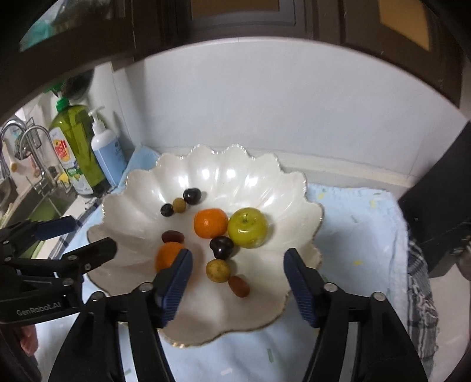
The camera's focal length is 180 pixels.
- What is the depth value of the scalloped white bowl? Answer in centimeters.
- Roughly 29 centimeters.
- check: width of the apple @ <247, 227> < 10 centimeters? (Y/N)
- Y
